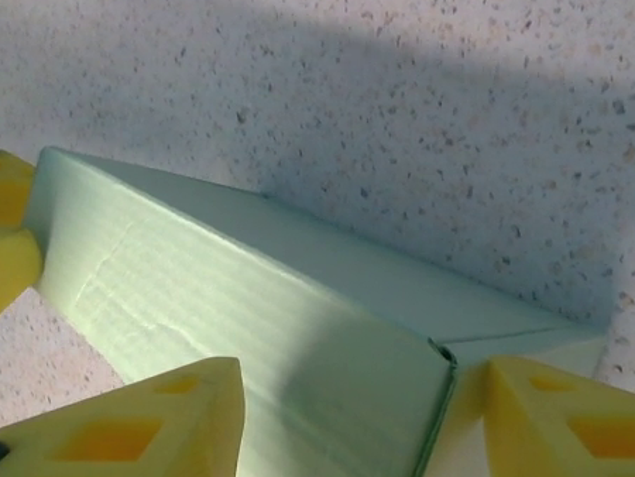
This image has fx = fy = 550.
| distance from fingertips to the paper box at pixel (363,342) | 0.3 inches |
